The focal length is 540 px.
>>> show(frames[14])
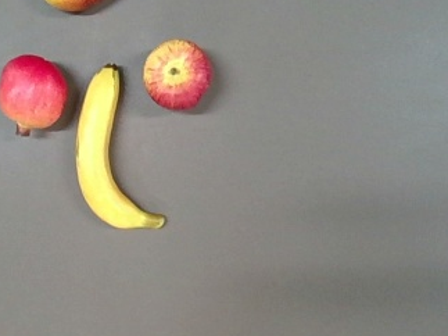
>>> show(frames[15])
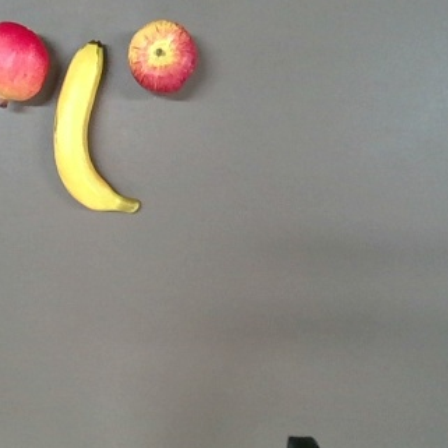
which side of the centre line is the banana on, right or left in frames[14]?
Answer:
Left.
